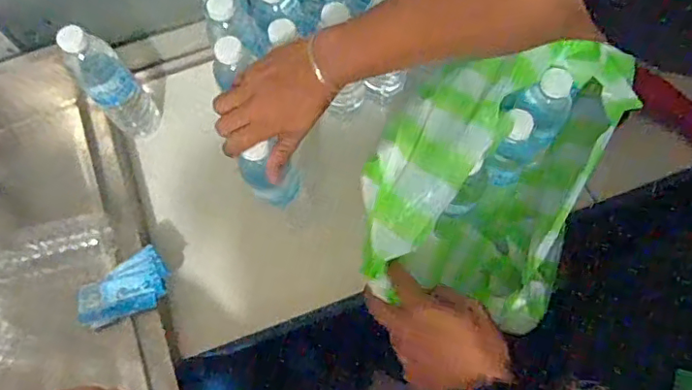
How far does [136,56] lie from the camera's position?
0.79 meters

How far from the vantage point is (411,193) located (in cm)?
52.1

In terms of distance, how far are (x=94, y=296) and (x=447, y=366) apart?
1.477 ft

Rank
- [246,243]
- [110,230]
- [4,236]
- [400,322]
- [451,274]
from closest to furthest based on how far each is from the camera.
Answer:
[400,322], [451,274], [110,230], [4,236], [246,243]

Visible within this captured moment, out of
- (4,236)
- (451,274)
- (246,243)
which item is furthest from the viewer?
(246,243)

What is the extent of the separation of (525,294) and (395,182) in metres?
0.16

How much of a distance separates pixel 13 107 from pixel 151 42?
0.20 metres

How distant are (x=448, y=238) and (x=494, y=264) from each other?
5.6cm

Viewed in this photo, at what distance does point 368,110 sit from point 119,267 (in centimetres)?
39.1

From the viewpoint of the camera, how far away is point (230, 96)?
563 mm

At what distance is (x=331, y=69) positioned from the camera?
53.5 centimetres

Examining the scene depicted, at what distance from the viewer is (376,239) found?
0.52m

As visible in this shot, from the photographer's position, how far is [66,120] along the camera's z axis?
0.79m

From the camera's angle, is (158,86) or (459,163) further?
(158,86)

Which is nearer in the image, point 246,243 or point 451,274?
point 451,274

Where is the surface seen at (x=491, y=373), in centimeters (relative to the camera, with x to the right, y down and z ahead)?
(11.4, 13.9, 42.8)

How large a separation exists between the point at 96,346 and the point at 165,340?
0.350 feet

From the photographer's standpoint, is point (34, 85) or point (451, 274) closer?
point (451, 274)

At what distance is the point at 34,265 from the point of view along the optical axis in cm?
66.0

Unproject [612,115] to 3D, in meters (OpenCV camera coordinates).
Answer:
(0.269, -0.080, 0.555)

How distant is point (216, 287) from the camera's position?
3.294 ft

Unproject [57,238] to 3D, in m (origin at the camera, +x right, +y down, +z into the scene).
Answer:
(-0.355, 0.053, 0.675)

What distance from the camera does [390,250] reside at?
1.683 feet
